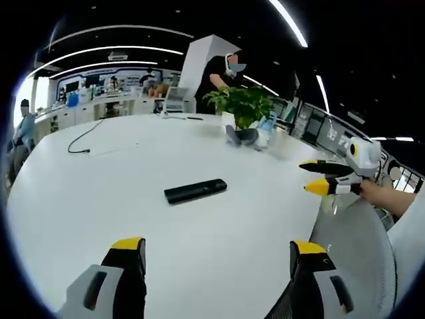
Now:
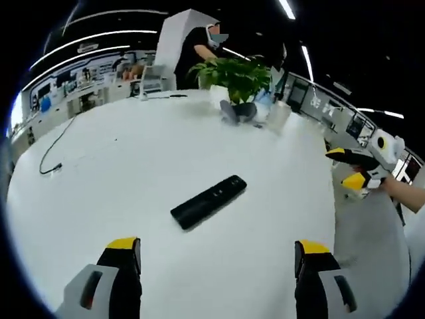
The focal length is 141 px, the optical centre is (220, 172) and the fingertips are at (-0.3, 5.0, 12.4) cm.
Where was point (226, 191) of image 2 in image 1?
[210, 189]
